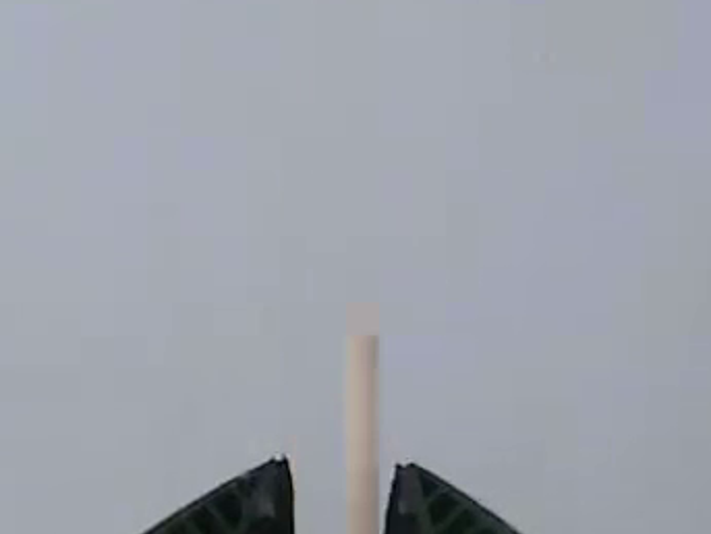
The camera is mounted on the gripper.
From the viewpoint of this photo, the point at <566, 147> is 34.3 cm away.
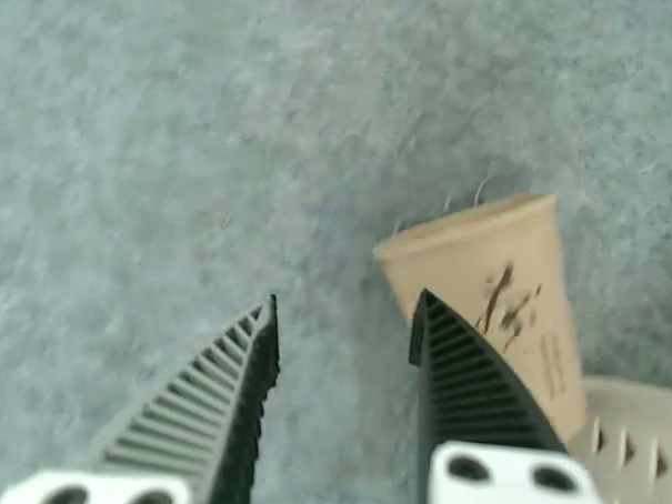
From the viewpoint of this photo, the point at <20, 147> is 21.7 cm away.
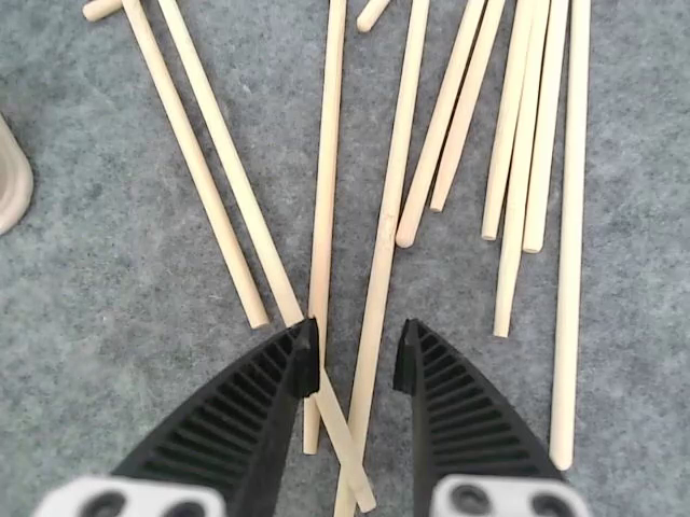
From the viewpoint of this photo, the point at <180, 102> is 16.3 cm away.
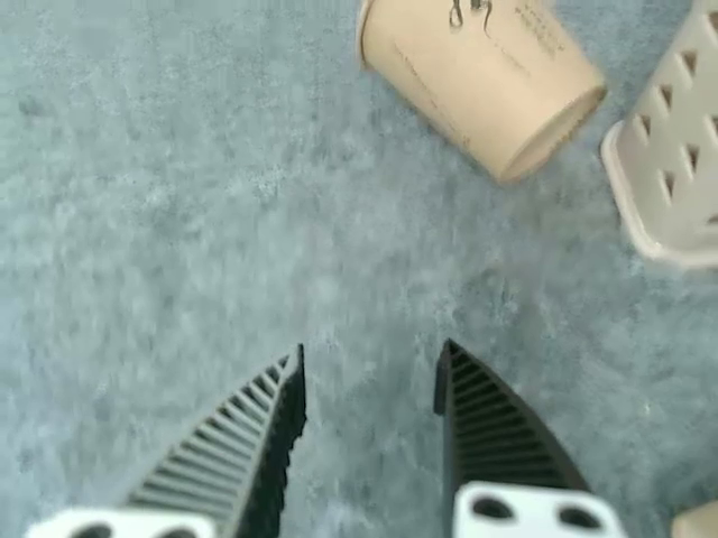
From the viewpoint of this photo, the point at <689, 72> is 15.4 cm away.
